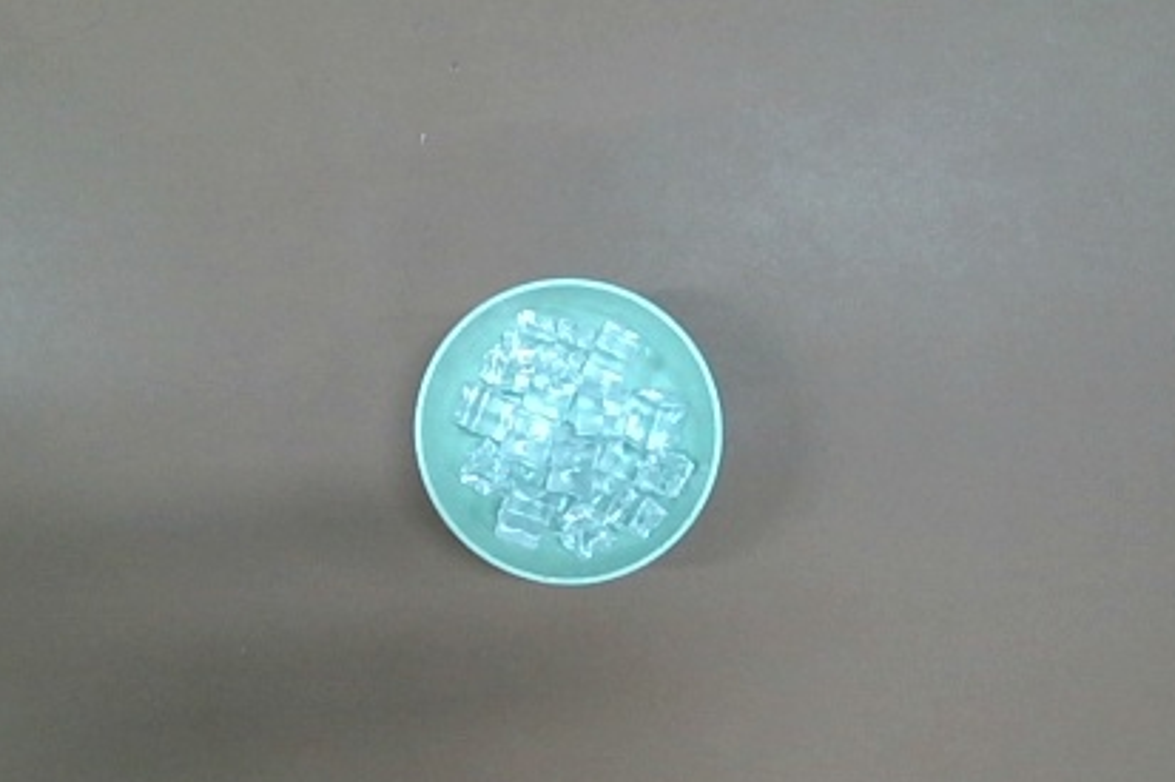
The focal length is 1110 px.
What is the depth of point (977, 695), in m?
0.549
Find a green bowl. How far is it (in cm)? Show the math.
Position in the image: (678, 368)
Opposite edges: (416, 432), (721, 432)
Size in pixels = 721 - 416 = 305 px
Real size ~ 13.5 cm
Distance = focal length * real size / size in pixels = 1110 * 13.5 / 305 = 49.1 cm
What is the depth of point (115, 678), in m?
0.553
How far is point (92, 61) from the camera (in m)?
0.515
